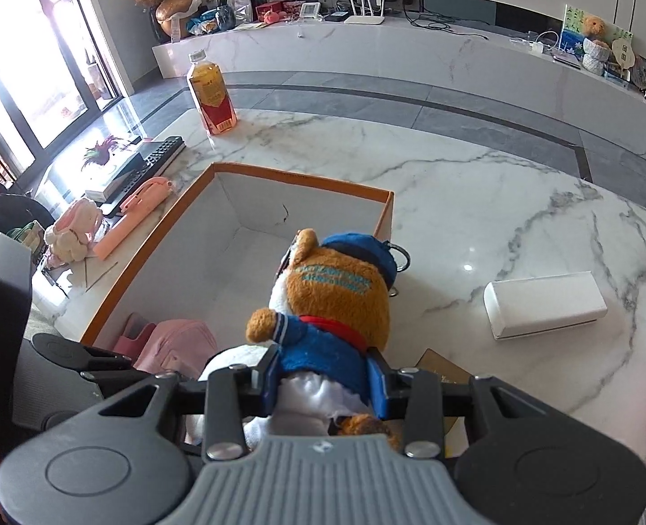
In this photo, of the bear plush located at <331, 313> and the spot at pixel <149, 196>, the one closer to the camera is the bear plush located at <331, 313>.
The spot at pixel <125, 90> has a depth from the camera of 207.6 cm.
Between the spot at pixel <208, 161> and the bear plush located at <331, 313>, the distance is 52.7 cm.
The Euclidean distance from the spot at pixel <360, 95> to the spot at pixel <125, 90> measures 193.0 cm.
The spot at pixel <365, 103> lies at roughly 142.0 cm from the camera.
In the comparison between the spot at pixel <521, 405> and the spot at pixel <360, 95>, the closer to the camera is the spot at pixel <521, 405>.
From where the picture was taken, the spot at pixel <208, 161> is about 57.4 cm away.
